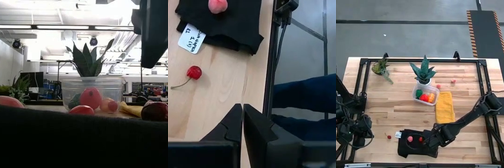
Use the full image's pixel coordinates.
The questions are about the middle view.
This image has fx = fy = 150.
How wide must the gripper open to fit around the white label at column 192, row 38? 3.7 centimetres
Give the depth of the white label at column 192, row 38 relative to the camera. 26.1 centimetres
